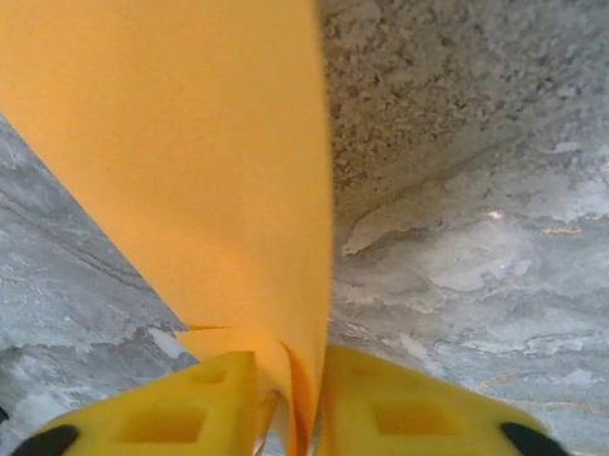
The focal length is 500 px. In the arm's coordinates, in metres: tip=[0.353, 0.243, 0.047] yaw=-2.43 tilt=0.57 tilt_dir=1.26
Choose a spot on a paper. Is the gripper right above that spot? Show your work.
Paper: pixel (153, 62)
Where the gripper would land: (350, 262)
Gap right in the picture ≈ -0.032 m
Gap up in the picture ≈ 0.050 m
Picture right, in the arm's axes = (cos(yaw), sin(yaw)) = (cos(-2.43), sin(-2.43)) = (-0.757, -0.653)
Picture up, in the arm's axes = (-sin(yaw), cos(yaw)) = (0.653, -0.757)
Move = gap right × picture right + gap up × picture up = -0.032 × (-0.757, -0.653) + 0.050 × (0.653, -0.757) = (0.057, -0.017) m
Goal = tip + move = (0.353, 0.243) + (0.057, -0.017) = (0.410, 0.226) m
Length of the move = √(0.057² + (-0.017)²) = 0.059 m
Lined up (within 0.02 m)? 0.059 ≥ 0.02, so no
